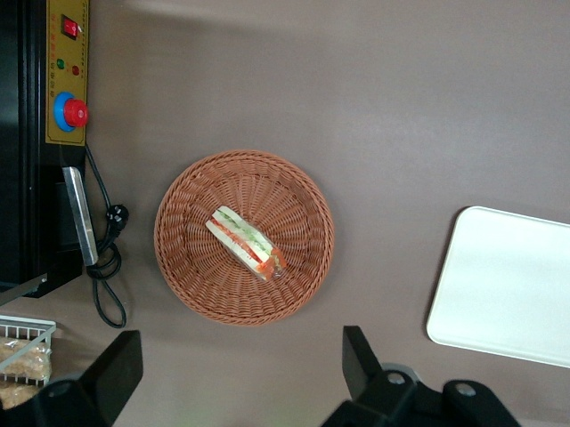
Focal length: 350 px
[request] Width across the basket at (x=188, y=285), please.
(a) 160 mm (b) 295 mm (c) 87 mm (d) 544 mm
[reply] b
[request] Estimate the true distance between the sandwich at (x=245, y=243) and the basket at (x=188, y=285).
(a) 277 mm (b) 149 mm
[reply] b
